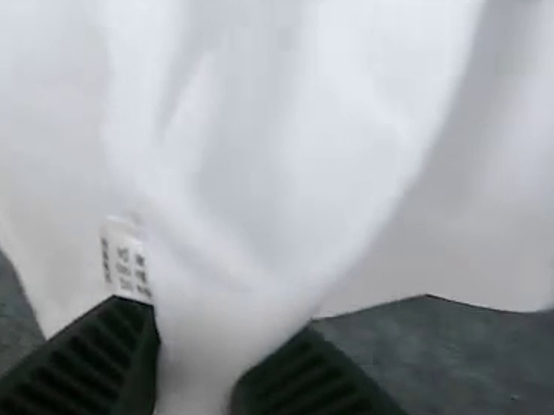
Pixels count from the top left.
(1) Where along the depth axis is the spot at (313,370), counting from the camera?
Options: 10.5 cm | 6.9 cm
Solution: 10.5 cm
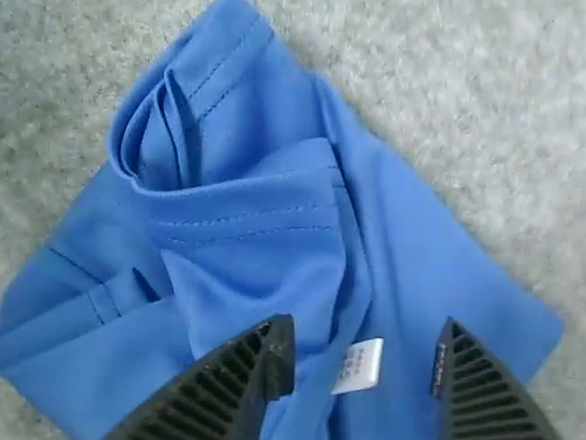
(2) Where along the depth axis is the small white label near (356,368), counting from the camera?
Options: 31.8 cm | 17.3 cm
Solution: 17.3 cm
